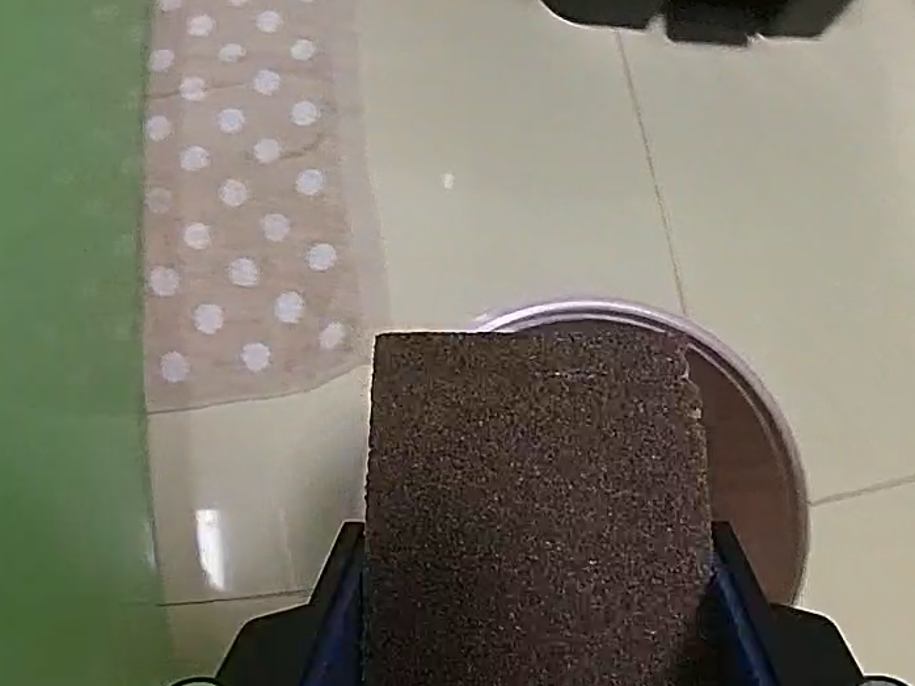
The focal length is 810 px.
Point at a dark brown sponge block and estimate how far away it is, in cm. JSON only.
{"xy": [539, 677], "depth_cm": 9.9}
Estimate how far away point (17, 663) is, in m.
0.26
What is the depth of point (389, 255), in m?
0.66
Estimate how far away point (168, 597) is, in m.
0.55
